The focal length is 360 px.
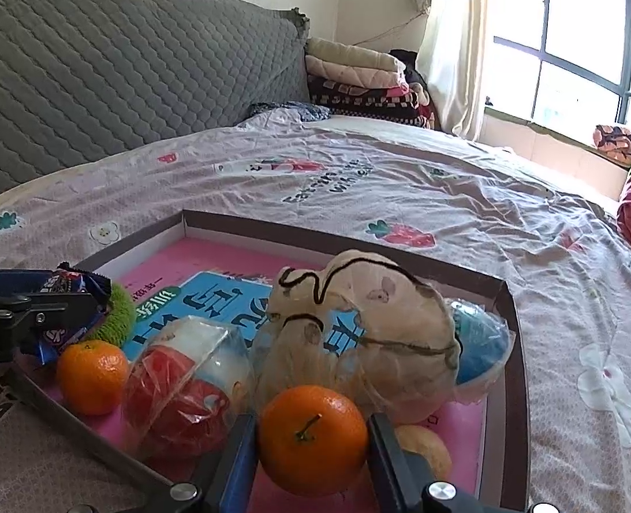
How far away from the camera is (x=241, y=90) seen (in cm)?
124.8

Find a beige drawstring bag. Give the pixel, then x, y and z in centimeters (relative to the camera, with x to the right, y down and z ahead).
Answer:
[375, 321], at (2.3, 2.4, 13.1)

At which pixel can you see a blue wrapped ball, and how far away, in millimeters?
[482,338], 138 millimeters

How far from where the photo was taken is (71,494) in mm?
102

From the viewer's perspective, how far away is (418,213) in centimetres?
44.1

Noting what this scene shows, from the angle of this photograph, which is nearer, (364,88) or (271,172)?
(271,172)

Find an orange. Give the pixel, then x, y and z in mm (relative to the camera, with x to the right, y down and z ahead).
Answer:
(312, 439), at (-1, 52, 92)

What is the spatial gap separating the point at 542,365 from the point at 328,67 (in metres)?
1.853

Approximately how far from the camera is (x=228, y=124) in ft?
3.964

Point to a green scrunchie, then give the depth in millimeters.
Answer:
[122,315], 196 millimeters

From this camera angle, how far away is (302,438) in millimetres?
92

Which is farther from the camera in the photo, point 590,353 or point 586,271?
point 586,271

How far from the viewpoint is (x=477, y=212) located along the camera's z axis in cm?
48.7

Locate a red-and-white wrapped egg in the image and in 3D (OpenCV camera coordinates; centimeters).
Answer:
[185, 390], at (-4.7, 4.6, 11.3)

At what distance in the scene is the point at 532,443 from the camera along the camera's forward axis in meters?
0.147

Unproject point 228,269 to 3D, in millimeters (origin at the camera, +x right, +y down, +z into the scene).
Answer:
(-72, 10, 291)

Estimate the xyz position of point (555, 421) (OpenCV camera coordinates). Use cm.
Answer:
(14.6, 9.0, 15.9)

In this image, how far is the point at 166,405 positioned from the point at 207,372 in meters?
0.020

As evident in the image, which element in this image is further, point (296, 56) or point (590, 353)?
point (296, 56)

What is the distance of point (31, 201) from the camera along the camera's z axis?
0.441m

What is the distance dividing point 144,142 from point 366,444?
39.52 inches

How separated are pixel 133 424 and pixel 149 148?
2.479ft
